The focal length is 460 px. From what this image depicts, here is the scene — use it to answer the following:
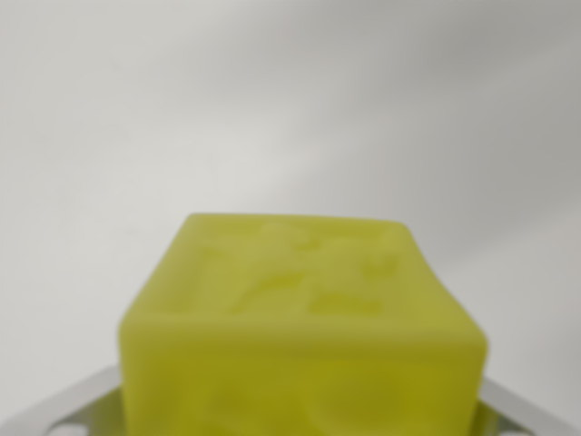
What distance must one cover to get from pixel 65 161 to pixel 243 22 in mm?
167

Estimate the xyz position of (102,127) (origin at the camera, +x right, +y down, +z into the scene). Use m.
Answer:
(-0.143, -0.067, 0.338)

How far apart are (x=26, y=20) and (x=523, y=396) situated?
0.491 meters

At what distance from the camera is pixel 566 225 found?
360 millimetres

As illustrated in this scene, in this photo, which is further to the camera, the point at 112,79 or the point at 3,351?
the point at 3,351

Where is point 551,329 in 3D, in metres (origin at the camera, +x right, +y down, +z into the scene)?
(0.213, 0.092, 0.388)

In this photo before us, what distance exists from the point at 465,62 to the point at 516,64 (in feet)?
0.119

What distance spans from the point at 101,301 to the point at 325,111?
23.9 cm

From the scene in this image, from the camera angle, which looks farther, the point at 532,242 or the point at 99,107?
the point at 532,242

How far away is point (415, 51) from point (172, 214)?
216mm

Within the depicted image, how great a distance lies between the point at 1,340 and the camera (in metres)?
0.393

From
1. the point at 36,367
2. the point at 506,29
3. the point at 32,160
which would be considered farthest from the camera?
the point at 36,367

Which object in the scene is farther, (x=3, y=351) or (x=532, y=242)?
(x=3, y=351)

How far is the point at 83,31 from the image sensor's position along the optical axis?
1.043 feet

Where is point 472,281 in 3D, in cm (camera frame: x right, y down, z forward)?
(14.2, 5.0, 37.5)

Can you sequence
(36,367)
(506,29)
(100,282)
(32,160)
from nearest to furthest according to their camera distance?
(506,29)
(32,160)
(100,282)
(36,367)

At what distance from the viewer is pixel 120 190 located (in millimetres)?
353

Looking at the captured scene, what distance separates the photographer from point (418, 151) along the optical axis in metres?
0.343

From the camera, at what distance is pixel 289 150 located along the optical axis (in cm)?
34.3

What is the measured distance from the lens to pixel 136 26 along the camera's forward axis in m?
0.317

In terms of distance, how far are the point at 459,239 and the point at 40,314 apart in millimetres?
349

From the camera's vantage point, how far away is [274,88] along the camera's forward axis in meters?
0.329

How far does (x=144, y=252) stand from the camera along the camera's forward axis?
0.368m
